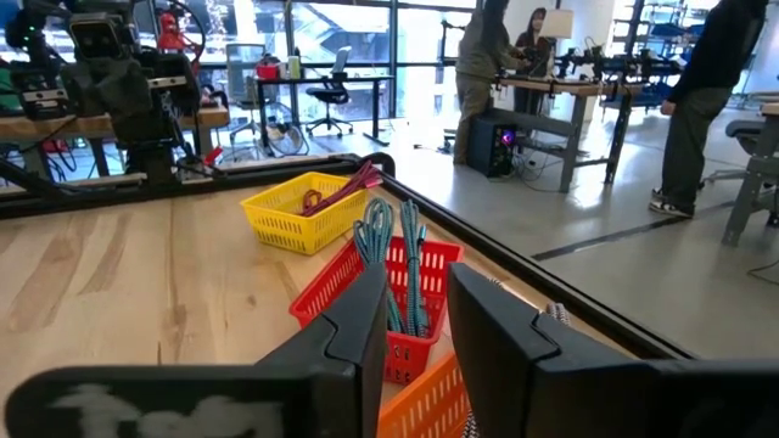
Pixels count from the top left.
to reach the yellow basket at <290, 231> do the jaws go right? no
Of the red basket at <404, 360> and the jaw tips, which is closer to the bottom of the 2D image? the red basket at <404, 360>
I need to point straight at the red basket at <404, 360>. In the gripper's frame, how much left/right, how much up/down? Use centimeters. right 0.2 cm, down 13.7 cm
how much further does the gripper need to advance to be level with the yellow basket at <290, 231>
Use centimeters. 34.1 cm
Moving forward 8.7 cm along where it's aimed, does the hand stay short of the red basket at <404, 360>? yes
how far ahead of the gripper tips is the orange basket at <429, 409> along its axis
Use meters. 0.078 m
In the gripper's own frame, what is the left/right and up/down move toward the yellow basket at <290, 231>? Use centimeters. left 12.7 cm, down 12.7 cm
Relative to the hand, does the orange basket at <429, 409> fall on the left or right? right
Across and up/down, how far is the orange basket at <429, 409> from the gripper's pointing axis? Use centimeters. right 1.3 cm, down 12.8 cm
